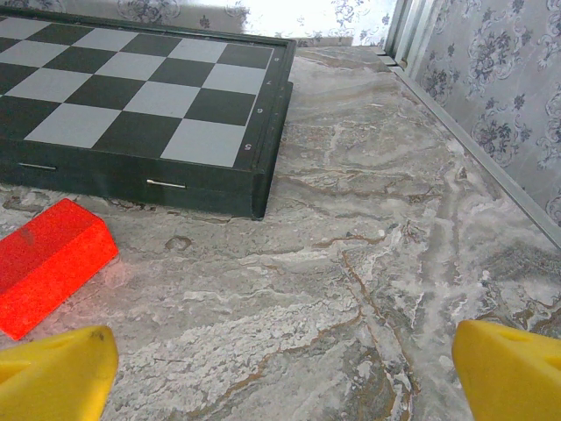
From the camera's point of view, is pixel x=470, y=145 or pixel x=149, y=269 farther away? Pixel x=470, y=145.
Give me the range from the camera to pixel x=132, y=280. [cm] 18.2 cm.
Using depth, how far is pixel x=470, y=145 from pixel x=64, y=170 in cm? 36.2 cm.
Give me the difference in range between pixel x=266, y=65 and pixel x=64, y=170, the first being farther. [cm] 7.0 cm.
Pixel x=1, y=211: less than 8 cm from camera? No.
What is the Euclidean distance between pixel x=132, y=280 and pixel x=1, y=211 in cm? 10.1 cm.
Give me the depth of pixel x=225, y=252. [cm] 19.8 cm.
